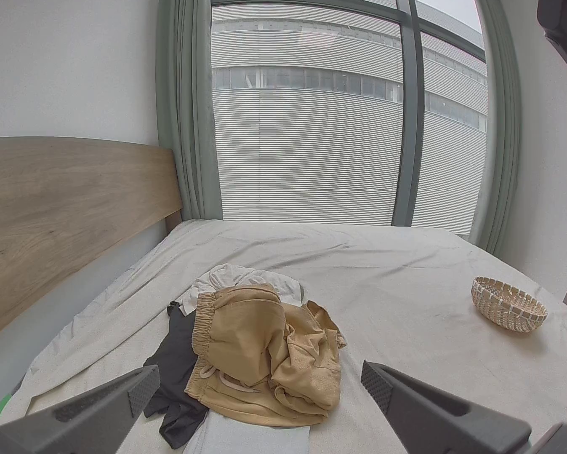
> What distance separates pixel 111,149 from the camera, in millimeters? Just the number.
662
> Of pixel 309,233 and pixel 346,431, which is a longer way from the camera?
pixel 309,233
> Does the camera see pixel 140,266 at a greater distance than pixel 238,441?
yes
